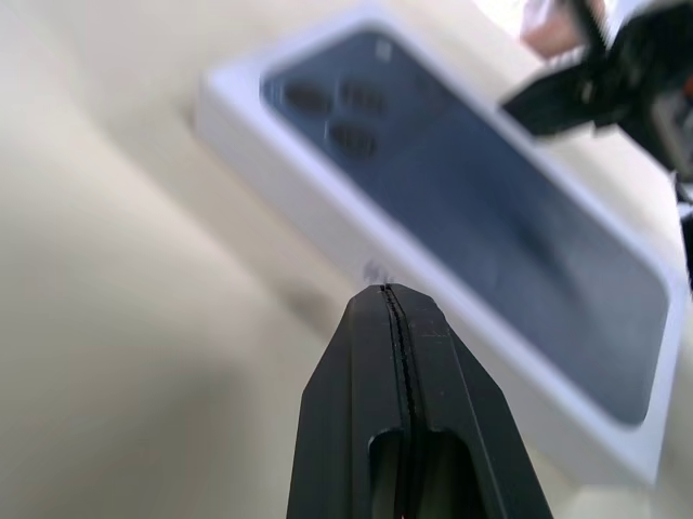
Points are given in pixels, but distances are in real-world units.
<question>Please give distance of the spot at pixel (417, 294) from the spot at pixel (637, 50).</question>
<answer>about 178 millimetres</answer>
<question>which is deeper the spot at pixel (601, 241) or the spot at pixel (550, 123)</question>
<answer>the spot at pixel (550, 123)</answer>
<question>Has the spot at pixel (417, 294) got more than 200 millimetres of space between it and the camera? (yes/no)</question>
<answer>no</answer>
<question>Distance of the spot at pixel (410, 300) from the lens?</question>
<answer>about 84 millimetres</answer>
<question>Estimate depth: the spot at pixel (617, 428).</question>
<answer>about 114 millimetres</answer>
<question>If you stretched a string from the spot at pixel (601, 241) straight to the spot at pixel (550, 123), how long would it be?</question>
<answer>about 75 millimetres</answer>
